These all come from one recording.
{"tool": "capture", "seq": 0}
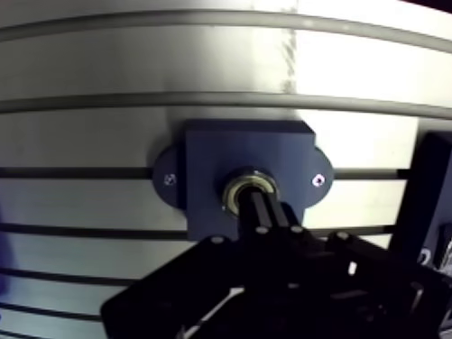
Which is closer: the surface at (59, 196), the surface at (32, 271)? the surface at (59, 196)
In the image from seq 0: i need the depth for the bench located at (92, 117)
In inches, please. about 8.1 in
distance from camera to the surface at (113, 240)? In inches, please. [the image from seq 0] about 9.7 in
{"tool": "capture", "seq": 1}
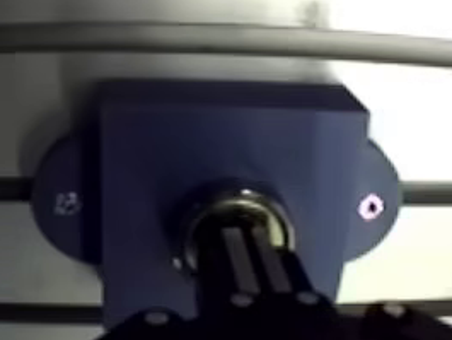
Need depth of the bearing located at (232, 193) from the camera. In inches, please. about 7.1 in
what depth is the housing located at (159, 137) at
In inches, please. about 6.9 in
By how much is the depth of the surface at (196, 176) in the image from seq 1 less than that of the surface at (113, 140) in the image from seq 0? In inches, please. 1.3 in
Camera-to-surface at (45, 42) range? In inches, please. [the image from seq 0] about 7.2 in
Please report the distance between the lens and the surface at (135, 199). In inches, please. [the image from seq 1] about 7.2 in
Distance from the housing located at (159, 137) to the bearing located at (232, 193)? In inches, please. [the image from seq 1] about 1.0 in
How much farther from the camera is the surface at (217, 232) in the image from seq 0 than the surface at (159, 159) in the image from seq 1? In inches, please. 1.5 in
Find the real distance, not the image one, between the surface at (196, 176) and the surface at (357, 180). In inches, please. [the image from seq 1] about 1.9 in
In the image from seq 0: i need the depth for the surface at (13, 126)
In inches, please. about 8.0 in
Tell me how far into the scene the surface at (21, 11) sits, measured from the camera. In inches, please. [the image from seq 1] about 7.0 in
